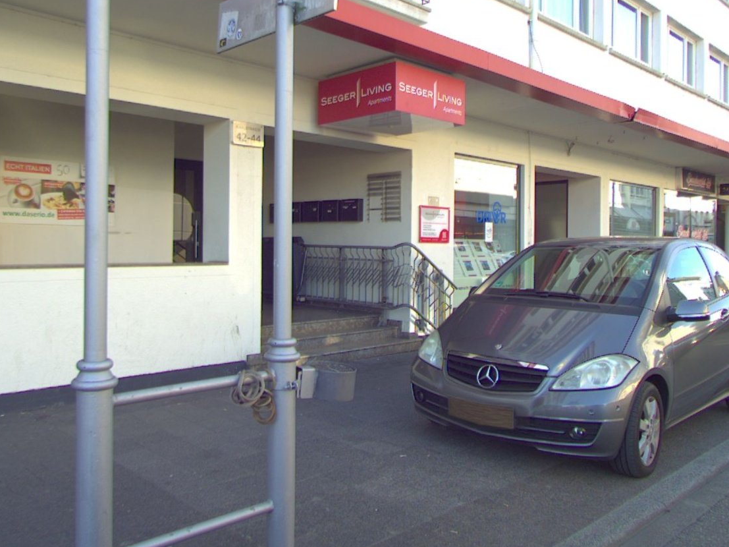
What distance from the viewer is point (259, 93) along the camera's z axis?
7.09 metres

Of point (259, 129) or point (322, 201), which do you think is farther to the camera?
point (322, 201)

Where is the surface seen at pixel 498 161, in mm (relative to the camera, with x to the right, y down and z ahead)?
(2316, -1881, 11572)

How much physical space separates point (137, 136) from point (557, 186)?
40.0 feet

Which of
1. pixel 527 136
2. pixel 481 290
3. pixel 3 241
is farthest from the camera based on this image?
pixel 527 136

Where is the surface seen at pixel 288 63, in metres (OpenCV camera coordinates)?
(-0.32, -0.86, 2.73)

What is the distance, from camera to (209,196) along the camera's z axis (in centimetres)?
712

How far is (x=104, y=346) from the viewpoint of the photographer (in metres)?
5.91

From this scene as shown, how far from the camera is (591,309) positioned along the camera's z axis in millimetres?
4793

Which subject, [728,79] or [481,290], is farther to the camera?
[728,79]

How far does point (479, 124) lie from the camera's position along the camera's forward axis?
10.2 meters

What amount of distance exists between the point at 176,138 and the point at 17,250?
3.80m

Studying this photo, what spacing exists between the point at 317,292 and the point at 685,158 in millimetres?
10189

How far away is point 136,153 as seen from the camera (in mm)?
8152

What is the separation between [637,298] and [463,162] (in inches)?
292

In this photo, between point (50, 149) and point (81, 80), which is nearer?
point (81, 80)

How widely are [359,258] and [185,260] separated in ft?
12.0

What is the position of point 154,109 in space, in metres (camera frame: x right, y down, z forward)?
(-2.16, -1.61, 6.49)

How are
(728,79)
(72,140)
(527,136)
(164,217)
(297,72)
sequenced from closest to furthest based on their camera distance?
(297,72), (72,140), (164,217), (527,136), (728,79)

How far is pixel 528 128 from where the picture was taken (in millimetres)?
11189

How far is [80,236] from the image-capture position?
303 inches

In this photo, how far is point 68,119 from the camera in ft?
24.7

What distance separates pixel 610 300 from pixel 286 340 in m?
3.99
